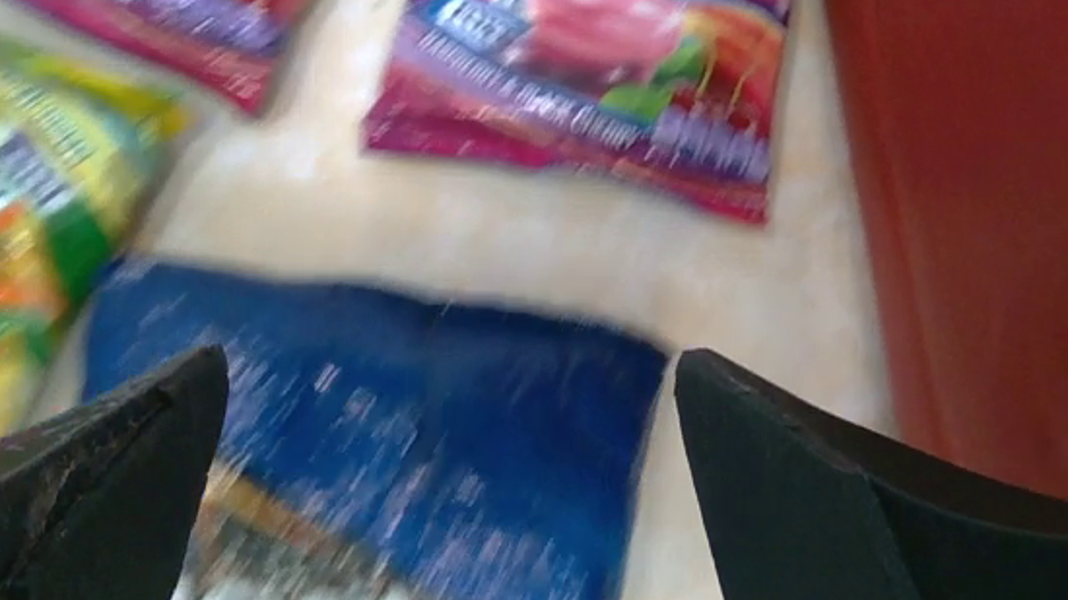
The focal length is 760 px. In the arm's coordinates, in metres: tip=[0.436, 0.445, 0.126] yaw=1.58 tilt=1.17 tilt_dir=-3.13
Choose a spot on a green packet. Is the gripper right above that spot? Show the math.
Green packet: pixel (6, 162)
Where the gripper would land: (454, 398)
Error right in the image ≈ -0.133 m
Error up in the image ≈ 0.067 m
Image right, in the arm's axes = (cos(yaw), sin(yaw)) = (cos(1.58), sin(1.58)) = (-0.009, 1.000)
Image up, in the arm's axes = (-sin(yaw), cos(yaw)) = (-1.000, -0.009)
Move = error right · image right + error up · image up = -0.133 · (-0.009, 1.000) + 0.067 · (-1.000, -0.009) = (-0.066, -0.134) m
New position = tip + move = (0.436, 0.445) + (-0.066, -0.134) = (0.370, 0.311) m
Distance to move = √((-0.066)² + (-0.134)²) = 0.149 m
Lined up (within 0.02 m)? 0.149 ≥ 0.02, so no
